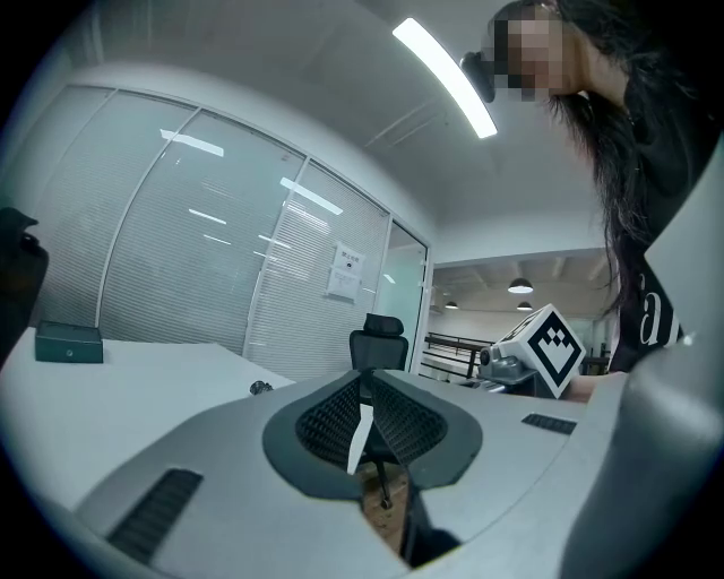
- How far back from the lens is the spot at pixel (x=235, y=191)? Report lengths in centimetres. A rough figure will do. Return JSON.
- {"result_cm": 91}
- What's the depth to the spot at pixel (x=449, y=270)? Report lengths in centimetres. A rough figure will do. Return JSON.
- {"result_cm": 455}
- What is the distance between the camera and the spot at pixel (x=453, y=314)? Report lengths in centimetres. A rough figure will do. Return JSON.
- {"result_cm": 515}
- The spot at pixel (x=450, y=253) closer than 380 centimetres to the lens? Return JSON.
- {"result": true}
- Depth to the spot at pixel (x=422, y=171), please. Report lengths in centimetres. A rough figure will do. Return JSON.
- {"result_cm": 223}
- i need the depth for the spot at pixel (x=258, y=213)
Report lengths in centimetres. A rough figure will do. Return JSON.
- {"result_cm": 103}
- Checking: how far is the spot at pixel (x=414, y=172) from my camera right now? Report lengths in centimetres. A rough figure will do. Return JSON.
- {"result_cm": 224}
